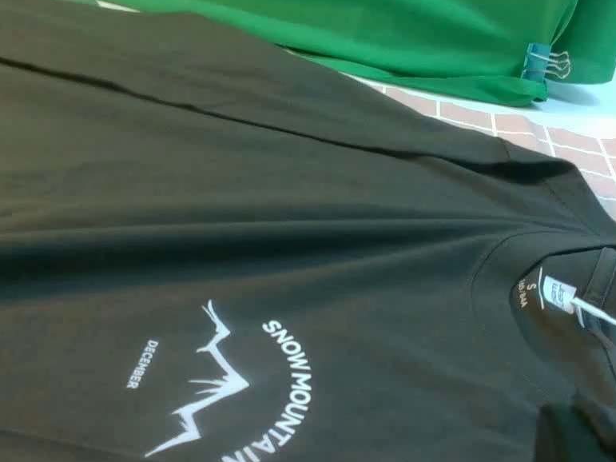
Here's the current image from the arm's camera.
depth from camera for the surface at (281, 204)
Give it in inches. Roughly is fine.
around 17 in
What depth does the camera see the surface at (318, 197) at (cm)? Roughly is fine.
around 45 cm
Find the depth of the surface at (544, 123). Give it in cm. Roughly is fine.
around 63 cm
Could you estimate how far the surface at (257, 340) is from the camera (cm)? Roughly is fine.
around 34 cm
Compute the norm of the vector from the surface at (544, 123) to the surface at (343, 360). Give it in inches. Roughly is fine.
around 15 in
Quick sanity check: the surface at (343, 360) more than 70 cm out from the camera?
no
